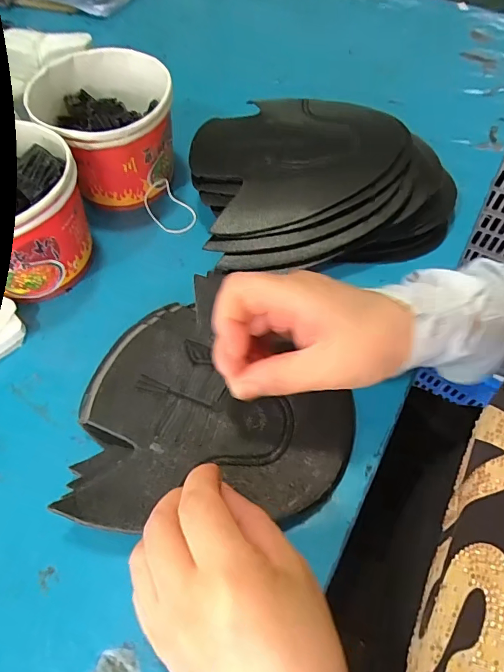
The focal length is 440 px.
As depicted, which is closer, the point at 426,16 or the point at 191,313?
the point at 191,313

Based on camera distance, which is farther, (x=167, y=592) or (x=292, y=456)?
(x=292, y=456)

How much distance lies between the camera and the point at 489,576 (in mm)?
170

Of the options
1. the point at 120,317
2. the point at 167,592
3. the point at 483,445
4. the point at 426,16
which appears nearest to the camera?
the point at 167,592

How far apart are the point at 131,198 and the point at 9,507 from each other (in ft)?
0.882

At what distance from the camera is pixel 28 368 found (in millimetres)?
327

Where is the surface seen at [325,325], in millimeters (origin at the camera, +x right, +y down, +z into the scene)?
(39, -5, 232)

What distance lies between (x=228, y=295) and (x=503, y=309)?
0.168 m

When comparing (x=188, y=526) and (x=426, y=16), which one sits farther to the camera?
(x=426, y=16)

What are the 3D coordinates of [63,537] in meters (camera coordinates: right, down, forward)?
(-0.116, 0.124, 0.268)

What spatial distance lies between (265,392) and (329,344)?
46 millimetres

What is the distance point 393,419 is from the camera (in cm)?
31.0

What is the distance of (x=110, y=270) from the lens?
382 millimetres

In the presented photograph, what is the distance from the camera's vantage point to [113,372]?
0.308 m

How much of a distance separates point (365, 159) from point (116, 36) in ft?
1.486

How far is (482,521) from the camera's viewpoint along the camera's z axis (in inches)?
7.37

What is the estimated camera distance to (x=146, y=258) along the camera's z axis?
38.9 centimetres

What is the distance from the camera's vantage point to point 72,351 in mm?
341

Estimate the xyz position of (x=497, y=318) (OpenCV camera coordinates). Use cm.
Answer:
(14.7, -1.0, 26.1)

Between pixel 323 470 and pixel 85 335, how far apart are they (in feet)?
0.697

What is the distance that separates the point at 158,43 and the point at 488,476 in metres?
0.616

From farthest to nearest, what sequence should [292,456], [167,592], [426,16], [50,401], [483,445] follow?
[426,16] > [50,401] > [292,456] > [483,445] > [167,592]

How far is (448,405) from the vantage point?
418mm
